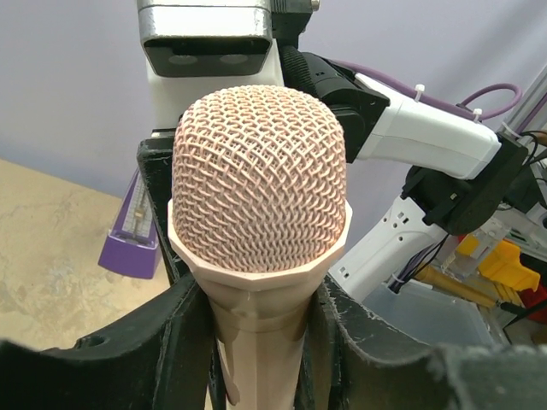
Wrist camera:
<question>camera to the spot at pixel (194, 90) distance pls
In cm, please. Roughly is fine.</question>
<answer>15 centimetres.</answer>
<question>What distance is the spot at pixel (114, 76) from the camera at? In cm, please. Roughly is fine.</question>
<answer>The depth is 66 centimetres.</answer>
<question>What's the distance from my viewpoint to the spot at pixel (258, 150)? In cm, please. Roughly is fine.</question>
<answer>It's 8 centimetres away.</answer>
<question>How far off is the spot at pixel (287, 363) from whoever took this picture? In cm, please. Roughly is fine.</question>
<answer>Looks like 13 centimetres.</answer>
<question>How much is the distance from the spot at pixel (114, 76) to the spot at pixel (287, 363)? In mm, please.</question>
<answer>About 669 millimetres apart.</answer>
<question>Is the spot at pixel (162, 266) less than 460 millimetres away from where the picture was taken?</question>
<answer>nope</answer>
